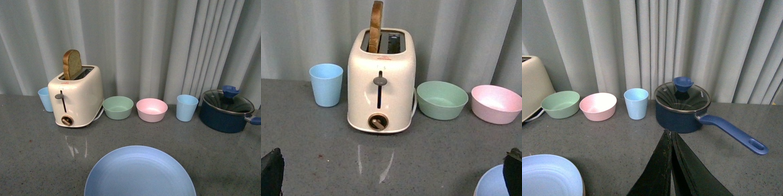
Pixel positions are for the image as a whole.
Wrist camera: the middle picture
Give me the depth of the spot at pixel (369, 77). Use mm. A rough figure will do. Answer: 481
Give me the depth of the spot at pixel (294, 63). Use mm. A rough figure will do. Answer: 743
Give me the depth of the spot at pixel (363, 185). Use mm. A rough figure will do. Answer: 445
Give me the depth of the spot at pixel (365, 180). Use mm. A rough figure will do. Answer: 456
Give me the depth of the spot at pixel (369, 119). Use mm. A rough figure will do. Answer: 522
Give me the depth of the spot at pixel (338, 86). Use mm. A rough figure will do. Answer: 625
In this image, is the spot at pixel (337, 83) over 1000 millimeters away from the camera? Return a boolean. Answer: false
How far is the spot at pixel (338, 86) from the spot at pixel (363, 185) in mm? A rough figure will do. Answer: 263
